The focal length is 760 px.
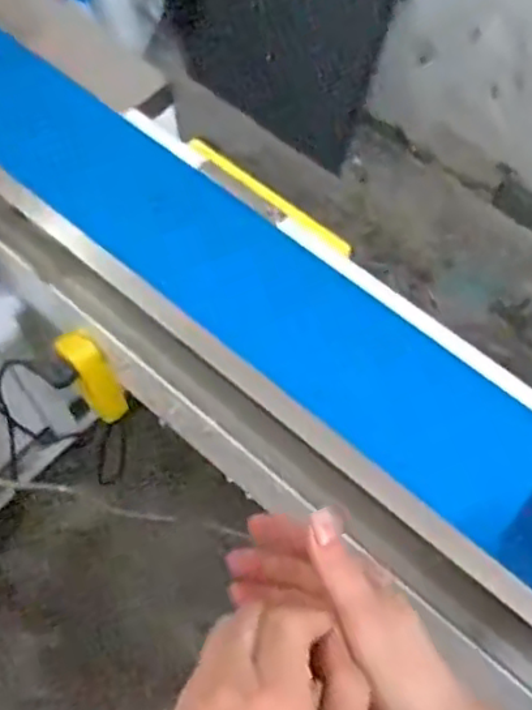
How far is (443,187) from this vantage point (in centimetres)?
172.1

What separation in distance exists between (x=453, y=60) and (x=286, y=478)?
1107 mm

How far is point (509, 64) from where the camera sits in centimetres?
147.9

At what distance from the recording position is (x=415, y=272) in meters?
1.79

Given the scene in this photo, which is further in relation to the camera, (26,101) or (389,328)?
(26,101)

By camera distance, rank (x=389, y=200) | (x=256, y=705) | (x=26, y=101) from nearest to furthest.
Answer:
(x=256, y=705) → (x=26, y=101) → (x=389, y=200)

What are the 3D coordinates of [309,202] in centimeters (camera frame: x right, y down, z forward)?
(11.2, -38.8, 194.7)

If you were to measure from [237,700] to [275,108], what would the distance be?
5.714 ft

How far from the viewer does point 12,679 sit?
138.6 centimetres

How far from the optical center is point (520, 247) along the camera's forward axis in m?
1.67

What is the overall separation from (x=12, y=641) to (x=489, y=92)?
1403 millimetres

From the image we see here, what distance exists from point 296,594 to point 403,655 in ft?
0.30

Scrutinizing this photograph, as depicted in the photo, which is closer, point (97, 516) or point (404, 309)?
point (404, 309)

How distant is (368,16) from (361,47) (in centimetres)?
6.7

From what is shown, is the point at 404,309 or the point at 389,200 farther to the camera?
the point at 389,200

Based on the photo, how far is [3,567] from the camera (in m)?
1.39

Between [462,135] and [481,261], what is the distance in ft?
0.93

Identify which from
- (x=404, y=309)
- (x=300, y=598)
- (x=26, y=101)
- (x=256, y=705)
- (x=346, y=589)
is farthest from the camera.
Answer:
(x=26, y=101)

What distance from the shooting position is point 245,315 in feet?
3.00

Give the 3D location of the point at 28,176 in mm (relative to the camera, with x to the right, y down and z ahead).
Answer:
(-300, -224, 961)

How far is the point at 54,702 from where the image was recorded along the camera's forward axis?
1.41 metres

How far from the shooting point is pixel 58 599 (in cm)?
143.5

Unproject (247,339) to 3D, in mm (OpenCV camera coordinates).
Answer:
(-23, -18, 916)
